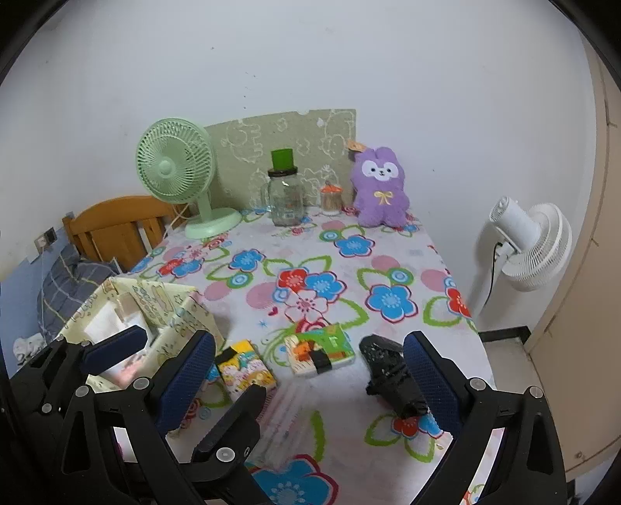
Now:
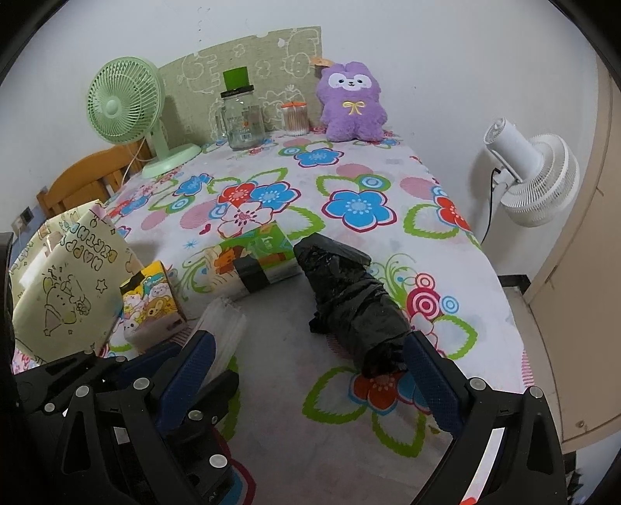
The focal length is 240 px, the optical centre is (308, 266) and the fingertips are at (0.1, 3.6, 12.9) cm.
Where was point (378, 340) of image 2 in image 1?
[410, 398]
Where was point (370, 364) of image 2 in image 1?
[405, 412]
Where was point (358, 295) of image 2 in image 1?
[398, 373]
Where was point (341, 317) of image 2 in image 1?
[388, 386]
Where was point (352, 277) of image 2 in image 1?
[394, 362]
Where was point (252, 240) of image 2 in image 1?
[321, 338]
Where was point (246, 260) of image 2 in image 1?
[319, 354]
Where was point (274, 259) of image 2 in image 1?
[339, 355]
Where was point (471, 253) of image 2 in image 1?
[469, 337]
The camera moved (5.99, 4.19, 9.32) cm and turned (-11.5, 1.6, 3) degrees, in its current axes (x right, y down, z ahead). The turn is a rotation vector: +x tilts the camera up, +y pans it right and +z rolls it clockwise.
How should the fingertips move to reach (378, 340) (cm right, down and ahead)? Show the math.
In image 1: (410, 398)
Lens distortion: too large to triangulate
Estimated depth ≈ 11.6 cm
Right of the camera ≈ 3.6 cm
Down from the camera ≈ 3.8 cm
From the fingertips = (right, down, depth) − fingertips = (3.6, 3.8, 11.6) − (0.1, 3.6, 12.9) = (3.5, 0.2, -1.3) cm
Would the fingertips close on that exact spot? maybe
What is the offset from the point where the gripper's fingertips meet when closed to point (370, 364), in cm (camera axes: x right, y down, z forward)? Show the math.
In image 1: (405, 412)
Lens distortion: too large to triangulate
Estimated depth ≈ 11.5 cm
Right of the camera ≈ 3.3 cm
Down from the camera ≈ 5.2 cm
From the fingertips = (right, down, depth) − fingertips = (3.3, 5.2, 11.5) − (0.1, 3.6, 12.9) = (3.2, 1.6, -1.4) cm
Would the fingertips close on that exact spot? maybe
